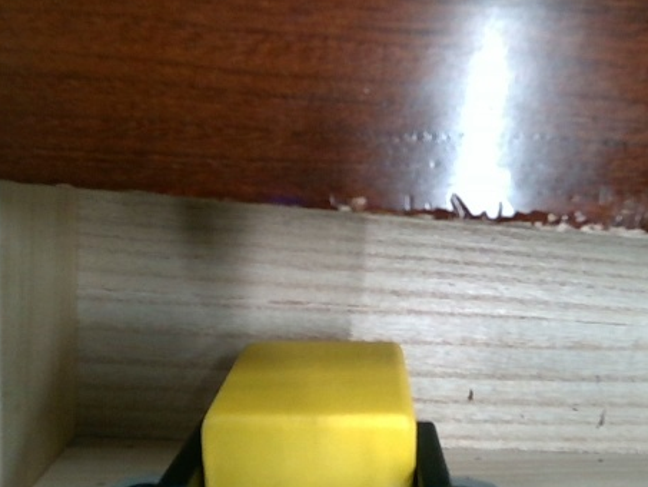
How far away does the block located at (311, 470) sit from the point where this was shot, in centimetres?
13.0
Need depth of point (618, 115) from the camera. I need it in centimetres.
11.9
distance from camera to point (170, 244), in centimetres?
20.4
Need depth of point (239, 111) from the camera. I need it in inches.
4.6
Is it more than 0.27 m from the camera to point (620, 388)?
no
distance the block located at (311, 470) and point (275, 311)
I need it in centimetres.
8.4
